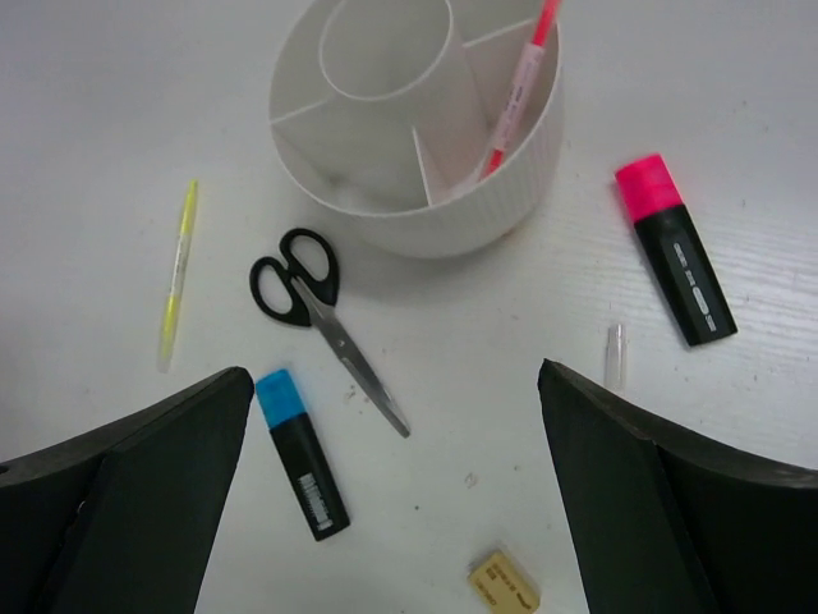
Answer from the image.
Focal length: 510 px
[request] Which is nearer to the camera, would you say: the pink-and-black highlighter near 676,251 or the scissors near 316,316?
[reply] pink-and-black highlighter
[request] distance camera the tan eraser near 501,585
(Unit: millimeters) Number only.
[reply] 259
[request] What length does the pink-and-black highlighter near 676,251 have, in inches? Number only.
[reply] 4.1
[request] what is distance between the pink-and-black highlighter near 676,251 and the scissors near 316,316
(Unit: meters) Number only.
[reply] 0.215
